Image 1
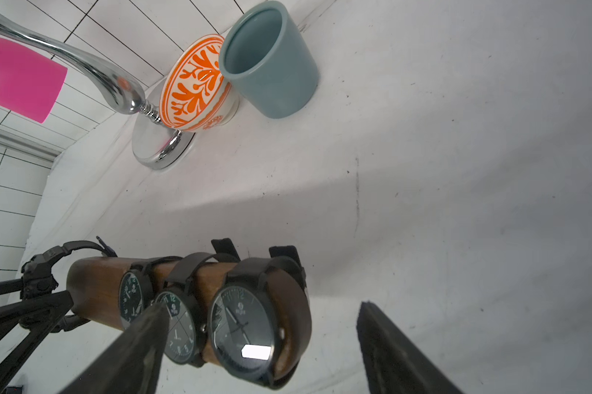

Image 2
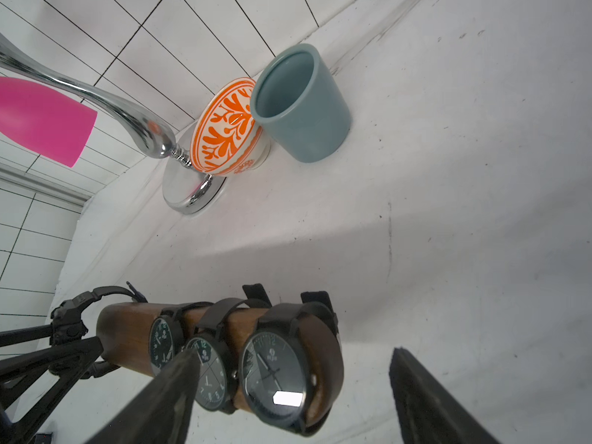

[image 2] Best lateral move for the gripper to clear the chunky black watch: right.
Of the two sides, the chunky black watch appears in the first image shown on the left.
